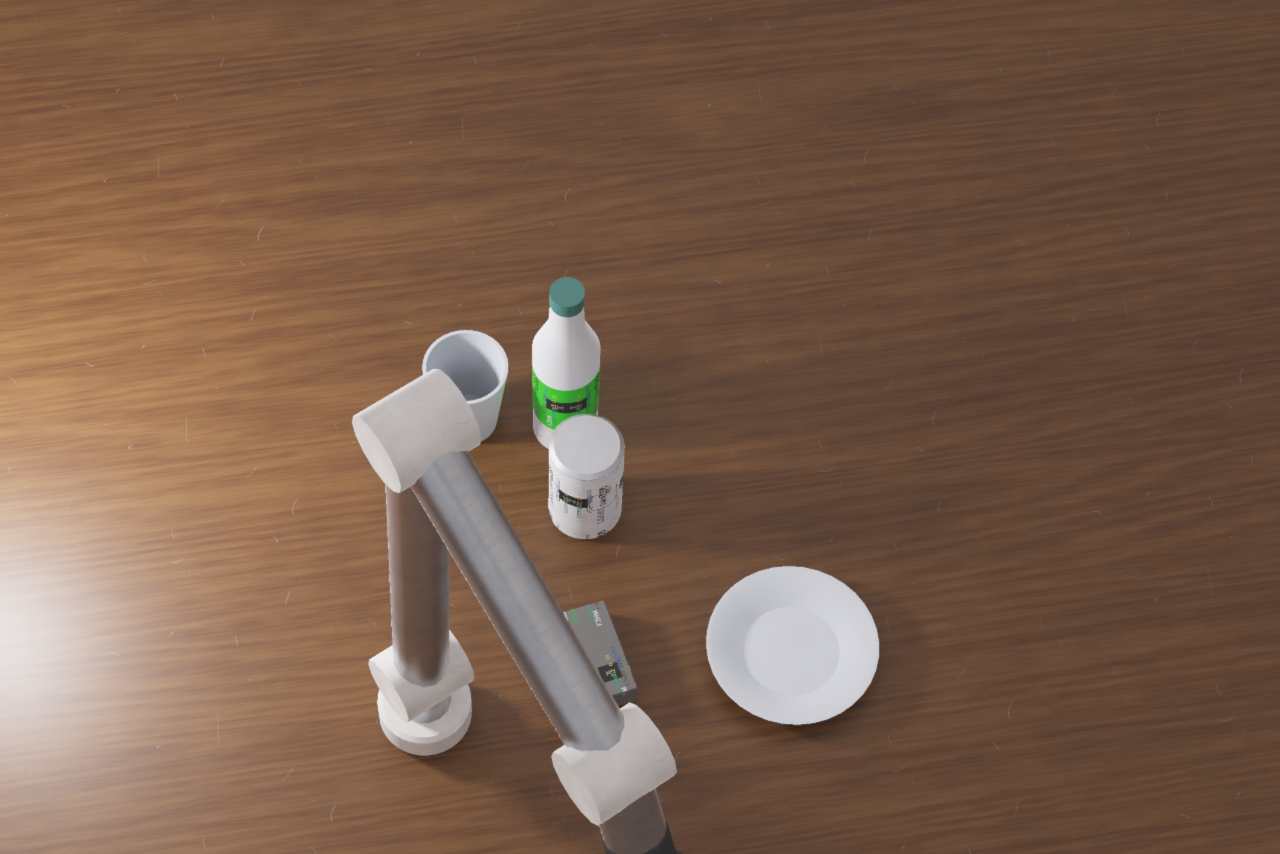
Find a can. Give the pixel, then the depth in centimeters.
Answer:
(586, 476), 232.3 centimeters

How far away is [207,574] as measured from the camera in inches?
94.44

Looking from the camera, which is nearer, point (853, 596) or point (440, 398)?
point (440, 398)

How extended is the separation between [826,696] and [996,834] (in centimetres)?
18.8

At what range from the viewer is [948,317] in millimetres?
2554

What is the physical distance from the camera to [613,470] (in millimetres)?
2329

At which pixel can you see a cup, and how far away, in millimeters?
(472,372), 2465 millimeters

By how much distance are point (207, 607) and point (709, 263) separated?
0.583m

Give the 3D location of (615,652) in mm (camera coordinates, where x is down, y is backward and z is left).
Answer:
(197, -2343, 21)

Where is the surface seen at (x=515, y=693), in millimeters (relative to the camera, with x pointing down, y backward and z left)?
(233, -2352, 109)

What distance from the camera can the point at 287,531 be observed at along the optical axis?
2422 mm

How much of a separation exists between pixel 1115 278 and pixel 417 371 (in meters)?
0.675

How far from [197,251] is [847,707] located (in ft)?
2.508

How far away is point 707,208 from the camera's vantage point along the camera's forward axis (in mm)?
2606

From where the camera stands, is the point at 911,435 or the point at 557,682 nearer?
the point at 557,682

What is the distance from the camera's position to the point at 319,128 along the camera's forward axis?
2638mm

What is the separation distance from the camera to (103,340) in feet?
8.245

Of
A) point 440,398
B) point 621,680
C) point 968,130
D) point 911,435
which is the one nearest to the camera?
point 440,398

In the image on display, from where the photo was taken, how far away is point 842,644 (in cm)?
237.8
